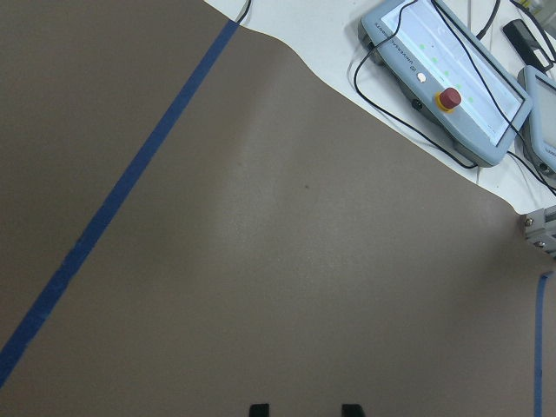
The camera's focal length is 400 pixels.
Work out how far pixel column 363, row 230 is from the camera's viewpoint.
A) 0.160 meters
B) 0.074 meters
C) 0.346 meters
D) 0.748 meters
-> C) 0.346 meters
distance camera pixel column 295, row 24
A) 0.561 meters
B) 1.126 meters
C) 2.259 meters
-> A) 0.561 meters
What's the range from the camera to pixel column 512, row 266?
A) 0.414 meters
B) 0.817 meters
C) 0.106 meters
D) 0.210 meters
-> A) 0.414 meters
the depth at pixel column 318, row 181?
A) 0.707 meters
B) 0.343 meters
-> B) 0.343 meters
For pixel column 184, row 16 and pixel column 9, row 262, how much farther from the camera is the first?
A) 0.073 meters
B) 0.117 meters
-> B) 0.117 meters
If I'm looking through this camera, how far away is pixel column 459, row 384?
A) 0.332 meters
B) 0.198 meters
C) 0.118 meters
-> A) 0.332 meters
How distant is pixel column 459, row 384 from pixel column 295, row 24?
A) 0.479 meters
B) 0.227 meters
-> A) 0.479 meters
